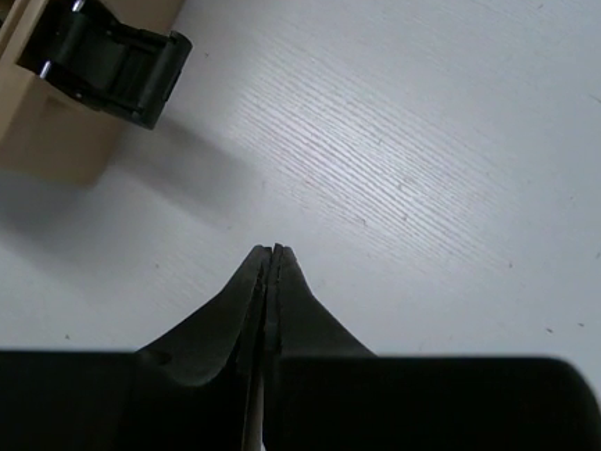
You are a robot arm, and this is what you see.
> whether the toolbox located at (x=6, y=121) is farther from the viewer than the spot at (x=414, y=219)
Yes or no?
No.
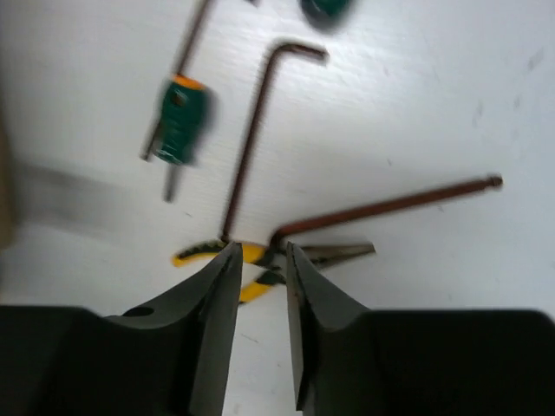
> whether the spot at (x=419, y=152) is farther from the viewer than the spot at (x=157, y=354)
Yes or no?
Yes.
